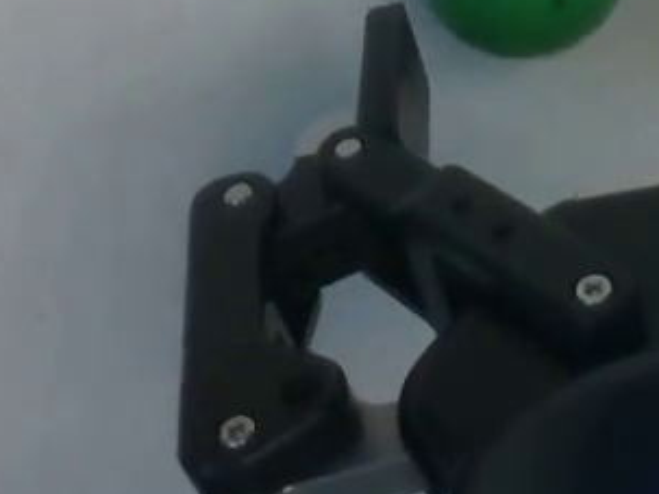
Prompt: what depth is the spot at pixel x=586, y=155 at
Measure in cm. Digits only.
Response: 32.9

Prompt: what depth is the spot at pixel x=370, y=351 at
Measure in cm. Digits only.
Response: 36.5

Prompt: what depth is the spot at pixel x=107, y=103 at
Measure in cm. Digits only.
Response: 31.1

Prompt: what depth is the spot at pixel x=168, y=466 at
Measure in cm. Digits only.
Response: 38.7

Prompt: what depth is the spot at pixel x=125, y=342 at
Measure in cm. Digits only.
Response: 35.7

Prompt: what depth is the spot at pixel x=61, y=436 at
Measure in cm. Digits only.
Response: 37.6

